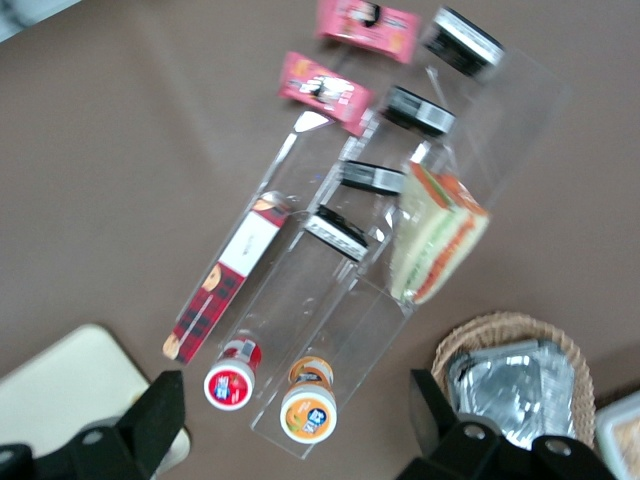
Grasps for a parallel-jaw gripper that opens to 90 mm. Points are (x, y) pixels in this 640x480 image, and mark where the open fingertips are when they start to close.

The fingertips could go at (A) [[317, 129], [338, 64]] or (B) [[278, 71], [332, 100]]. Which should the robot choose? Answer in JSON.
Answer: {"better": "A", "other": "finger_hits_object"}

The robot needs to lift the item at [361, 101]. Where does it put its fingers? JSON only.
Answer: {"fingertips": [[314, 120], [338, 71]]}

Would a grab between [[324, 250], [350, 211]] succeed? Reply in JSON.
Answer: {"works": true}

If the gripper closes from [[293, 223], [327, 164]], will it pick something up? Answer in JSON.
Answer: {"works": false, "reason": "slips"}

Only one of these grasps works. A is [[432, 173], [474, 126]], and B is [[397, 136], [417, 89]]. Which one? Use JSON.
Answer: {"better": "B", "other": "misses"}

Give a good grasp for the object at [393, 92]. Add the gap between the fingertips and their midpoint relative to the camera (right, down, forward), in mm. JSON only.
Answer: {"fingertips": [[403, 137], [423, 95]], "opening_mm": 52, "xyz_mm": [102, -142, 439]}

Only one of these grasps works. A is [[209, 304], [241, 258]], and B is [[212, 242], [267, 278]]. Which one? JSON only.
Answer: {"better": "B", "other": "too_narrow"}

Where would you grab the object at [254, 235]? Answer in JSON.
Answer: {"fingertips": [[207, 264], [248, 291]]}

